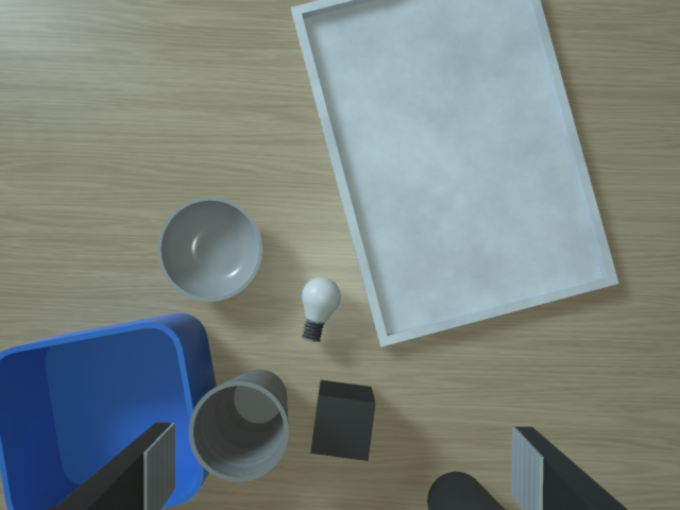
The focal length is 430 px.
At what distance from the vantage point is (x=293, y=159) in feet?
1.249

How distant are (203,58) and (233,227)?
0.152m

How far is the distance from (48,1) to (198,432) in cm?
39.1

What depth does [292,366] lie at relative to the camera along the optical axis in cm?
37.7

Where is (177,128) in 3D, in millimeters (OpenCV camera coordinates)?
(-142, -112, 381)

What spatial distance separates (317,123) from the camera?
0.381 metres

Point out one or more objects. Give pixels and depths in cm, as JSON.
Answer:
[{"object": "bowl", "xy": [209, 249], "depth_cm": 37.5}, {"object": "bin", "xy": [99, 404], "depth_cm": 37.2}, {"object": "cup", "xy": [241, 426], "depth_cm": 35.9}, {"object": "bulb", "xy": [319, 306], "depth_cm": 34.7}, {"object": "block", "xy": [343, 421], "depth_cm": 33.1}, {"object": "tray", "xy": [453, 158], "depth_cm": 37.8}]

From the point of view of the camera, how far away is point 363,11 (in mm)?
381

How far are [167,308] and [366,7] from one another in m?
0.316

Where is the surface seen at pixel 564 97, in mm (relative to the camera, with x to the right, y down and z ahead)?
(193, -135, 371)

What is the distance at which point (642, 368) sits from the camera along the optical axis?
14.87 inches

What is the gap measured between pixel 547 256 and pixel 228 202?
27.5cm

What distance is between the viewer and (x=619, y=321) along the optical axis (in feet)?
1.242

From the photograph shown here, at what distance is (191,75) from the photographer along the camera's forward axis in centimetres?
38.2

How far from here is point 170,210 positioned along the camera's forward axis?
37.9 centimetres
